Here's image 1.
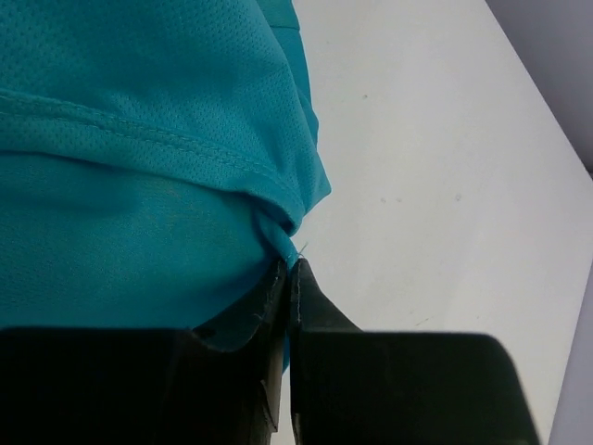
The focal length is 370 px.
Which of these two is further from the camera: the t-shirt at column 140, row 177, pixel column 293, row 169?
pixel column 293, row 169

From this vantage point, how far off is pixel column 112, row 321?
12.0 cm

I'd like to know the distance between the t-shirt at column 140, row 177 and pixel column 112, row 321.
4.9 cm

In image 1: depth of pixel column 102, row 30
9.7 cm

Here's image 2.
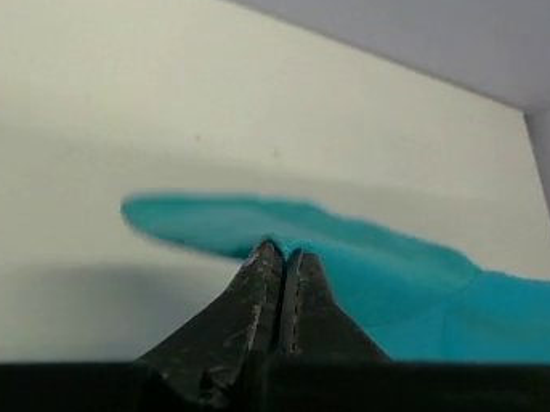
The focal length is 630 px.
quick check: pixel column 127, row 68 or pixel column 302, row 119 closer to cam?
pixel column 127, row 68

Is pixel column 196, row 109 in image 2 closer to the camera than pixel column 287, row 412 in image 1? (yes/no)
no

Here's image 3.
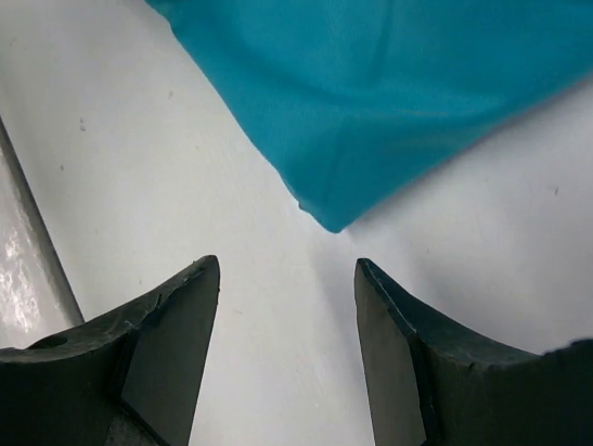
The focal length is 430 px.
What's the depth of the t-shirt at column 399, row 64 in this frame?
16.2 cm

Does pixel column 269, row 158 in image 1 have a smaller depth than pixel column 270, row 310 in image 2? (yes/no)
no

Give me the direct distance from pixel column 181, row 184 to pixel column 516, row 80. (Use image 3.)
18.7 cm

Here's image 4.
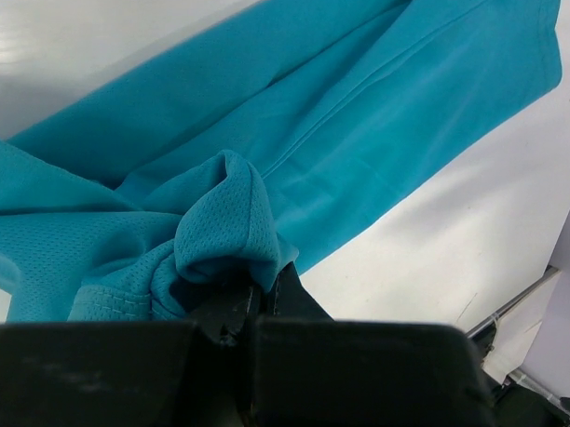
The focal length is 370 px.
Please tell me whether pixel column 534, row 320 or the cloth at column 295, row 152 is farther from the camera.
pixel column 534, row 320

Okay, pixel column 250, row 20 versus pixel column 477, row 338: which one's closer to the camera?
pixel column 250, row 20

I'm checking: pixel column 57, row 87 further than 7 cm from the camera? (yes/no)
yes

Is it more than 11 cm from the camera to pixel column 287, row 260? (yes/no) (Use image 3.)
yes

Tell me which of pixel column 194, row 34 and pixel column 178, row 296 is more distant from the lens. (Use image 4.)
pixel column 194, row 34

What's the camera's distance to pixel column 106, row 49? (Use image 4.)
15.5 cm

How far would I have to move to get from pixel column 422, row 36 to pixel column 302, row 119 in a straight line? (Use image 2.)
18.9 cm

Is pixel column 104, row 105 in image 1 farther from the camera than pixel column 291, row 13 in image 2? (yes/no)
no

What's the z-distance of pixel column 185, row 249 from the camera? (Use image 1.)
12.4 cm

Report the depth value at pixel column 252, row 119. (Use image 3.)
19.2 cm

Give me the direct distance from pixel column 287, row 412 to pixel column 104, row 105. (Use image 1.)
9.4 cm

